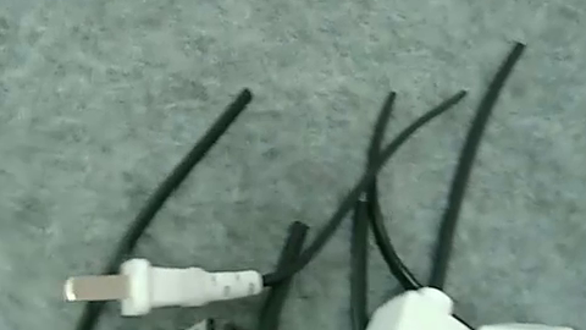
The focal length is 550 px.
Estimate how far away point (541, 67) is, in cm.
26.1
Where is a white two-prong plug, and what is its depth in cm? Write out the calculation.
Pixel: (176, 286)
Endpoints: (64, 287), (263, 287)
Size in the image = 263 - 64 = 199 px
True size: about 5.6 cm
Distance = focal length * true size / size in the image = 550 * 5.6 / 199 = 15.5 cm
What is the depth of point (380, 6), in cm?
24.7
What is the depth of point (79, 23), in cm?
19.9
